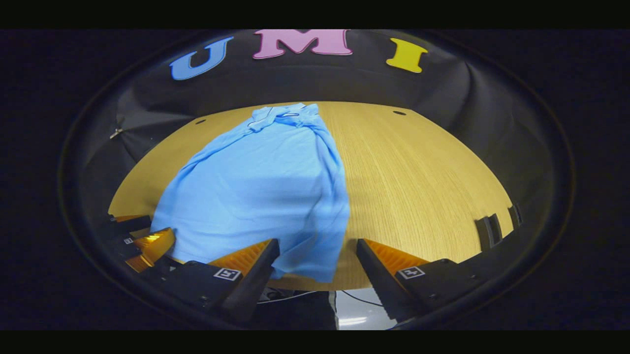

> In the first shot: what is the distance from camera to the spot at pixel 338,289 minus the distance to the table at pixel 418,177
Looks like -13.0 cm.
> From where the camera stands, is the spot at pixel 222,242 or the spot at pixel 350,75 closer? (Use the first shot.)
Looks like the spot at pixel 222,242.
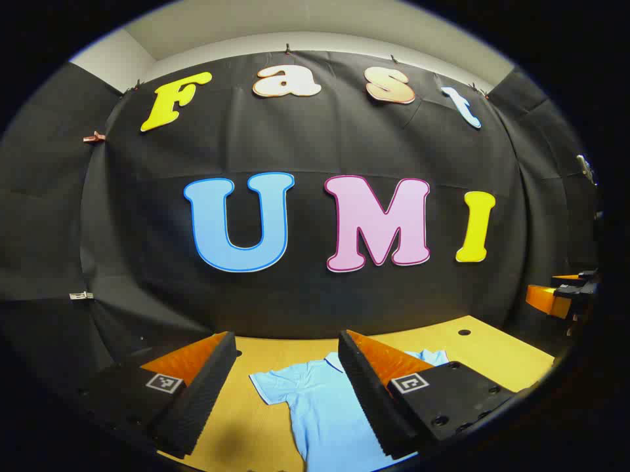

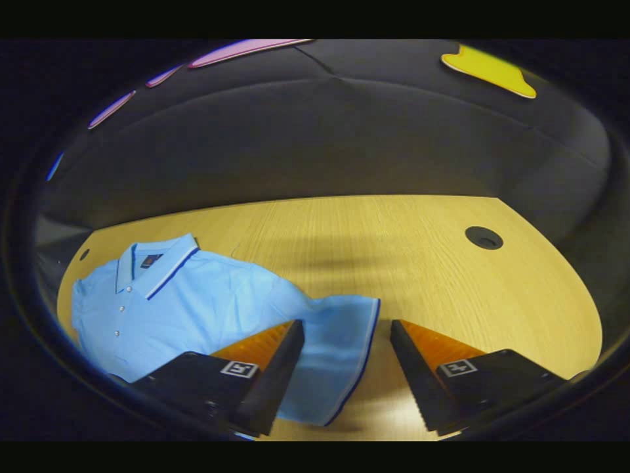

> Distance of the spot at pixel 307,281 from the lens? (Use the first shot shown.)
That's 13.2 cm.
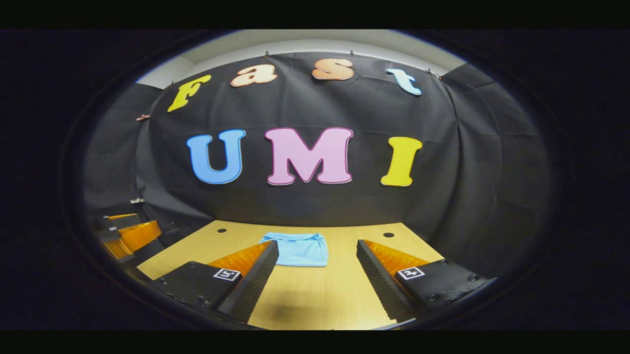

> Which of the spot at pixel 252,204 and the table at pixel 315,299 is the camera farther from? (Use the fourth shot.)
The spot at pixel 252,204, by depth.
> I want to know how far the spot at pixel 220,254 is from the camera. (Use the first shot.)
Its depth is about 14.3 cm.
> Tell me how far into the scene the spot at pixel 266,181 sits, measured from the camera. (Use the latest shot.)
Somewhere near 76.7 cm.
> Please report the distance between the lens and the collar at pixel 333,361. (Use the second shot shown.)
Looks like 51.1 cm.
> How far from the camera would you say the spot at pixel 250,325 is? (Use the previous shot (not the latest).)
The spot at pixel 250,325 sits about 17.1 cm away.
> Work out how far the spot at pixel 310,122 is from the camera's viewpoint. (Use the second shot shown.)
Estimated at 57.1 cm.
